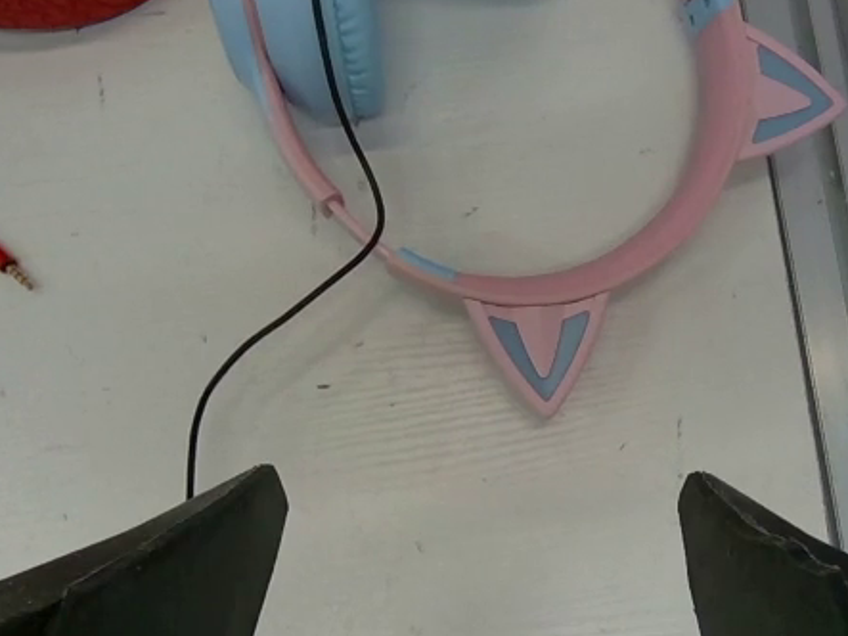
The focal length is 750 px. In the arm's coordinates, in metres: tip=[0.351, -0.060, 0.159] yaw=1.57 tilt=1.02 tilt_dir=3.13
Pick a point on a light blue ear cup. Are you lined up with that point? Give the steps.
Light blue ear cup: at (351, 60)
Where the gripper would land if lowered vertically: (492, 498)
Offset right in the picture ~ -0.048 m
Offset up in the picture ~ 0.147 m
Picture right, in the arm's axes = (cos(yaw), sin(yaw)) = (cos(1.57), sin(1.57)) = (0.001, 1.000)
Picture up, in the arm's axes = (-sin(yaw), cos(yaw)) = (-1.000, 0.001)
Move = offset right * picture right + offset up * picture up = -0.048 * (0.001, 1.000) + 0.147 * (-1.000, 0.001) = (-0.147, -0.048) m
Goal = tip + move = (0.351, -0.060) + (-0.147, -0.048) = (0.204, -0.108) m
Length of the move = sqrt((-0.147)**2 + (-0.048)**2) = 0.155 m
Lined up (within 0.02 m)? 0.155 >= 0.02, so no
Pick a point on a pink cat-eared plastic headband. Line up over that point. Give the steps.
Pink cat-eared plastic headband: at (764, 98)
Where the gripper would land if lowered vertically: (492, 498)
Offset right in the picture ~ 0.105 m
Offset up in the picture ~ 0.152 m
Picture right, in the arm's axes = (cos(yaw), sin(yaw)) = (cos(1.57), sin(1.57)) = (0.001, 1.000)
Picture up, in the arm's axes = (-sin(yaw), cos(yaw)) = (-1.000, 0.001)
Move = offset right * picture right + offset up * picture up = 0.105 * (0.001, 1.000) + 0.152 * (-1.000, 0.001) = (-0.152, 0.105) m
Goal = tip + move = (0.351, -0.060) + (-0.152, 0.105) = (0.199, 0.045) m
Length of the move = sqrt((-0.152)**2 + 0.105**2) = 0.185 m
Lined up before moving (within 0.02 m)? 0.185 >= 0.02, so no
